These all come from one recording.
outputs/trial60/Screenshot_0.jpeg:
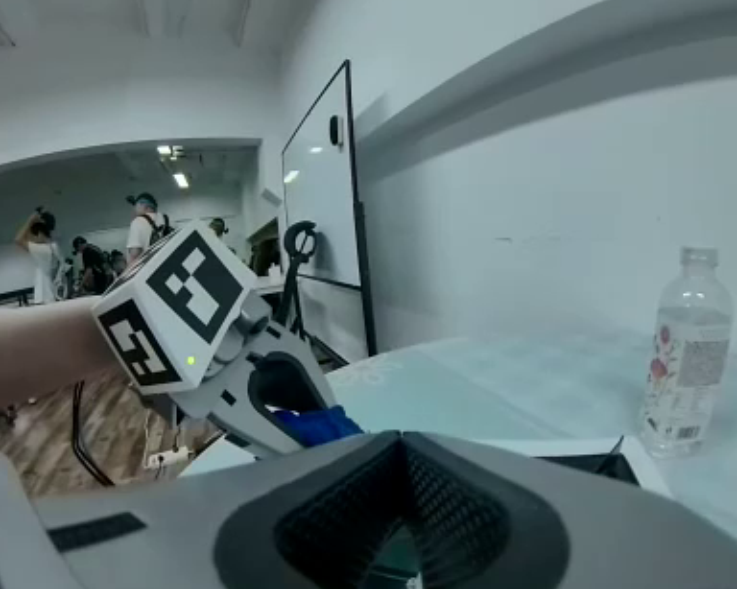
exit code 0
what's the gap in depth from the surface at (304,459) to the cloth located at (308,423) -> roughly 0.134m
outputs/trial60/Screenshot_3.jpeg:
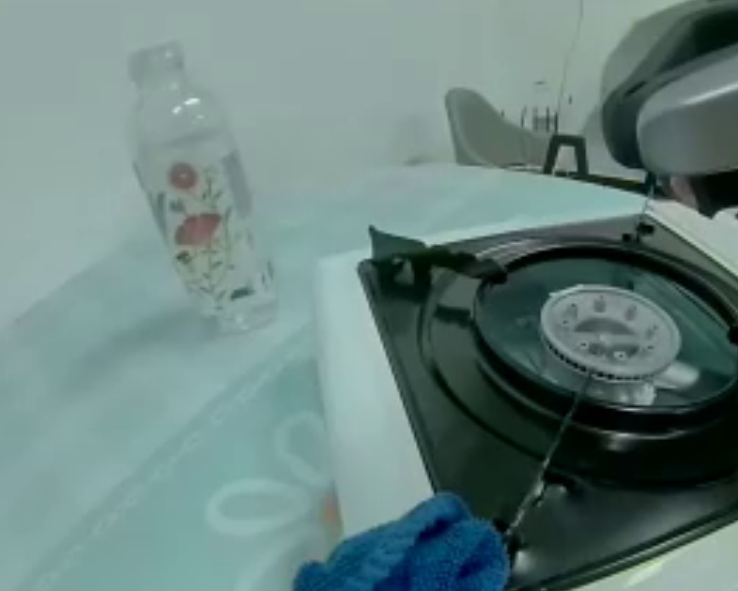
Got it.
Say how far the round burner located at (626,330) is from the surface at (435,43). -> roughly 1.532m
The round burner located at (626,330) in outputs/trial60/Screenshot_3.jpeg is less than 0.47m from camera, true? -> yes
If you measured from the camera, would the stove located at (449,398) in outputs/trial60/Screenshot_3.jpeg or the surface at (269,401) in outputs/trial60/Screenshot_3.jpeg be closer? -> the stove located at (449,398) in outputs/trial60/Screenshot_3.jpeg
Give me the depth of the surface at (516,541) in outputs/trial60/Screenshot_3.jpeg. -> roughly 0.106m
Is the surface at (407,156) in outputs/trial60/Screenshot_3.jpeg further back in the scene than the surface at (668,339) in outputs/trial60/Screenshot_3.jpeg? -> yes
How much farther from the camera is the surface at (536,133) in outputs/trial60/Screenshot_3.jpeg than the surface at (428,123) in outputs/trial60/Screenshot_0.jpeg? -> 0.405m
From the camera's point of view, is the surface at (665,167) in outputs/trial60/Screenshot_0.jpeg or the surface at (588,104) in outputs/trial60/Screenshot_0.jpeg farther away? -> the surface at (588,104) in outputs/trial60/Screenshot_0.jpeg
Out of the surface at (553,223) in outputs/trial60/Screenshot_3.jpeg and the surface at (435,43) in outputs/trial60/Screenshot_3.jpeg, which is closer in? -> the surface at (553,223) in outputs/trial60/Screenshot_3.jpeg
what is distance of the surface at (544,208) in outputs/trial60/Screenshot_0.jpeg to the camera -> roughly 0.698m
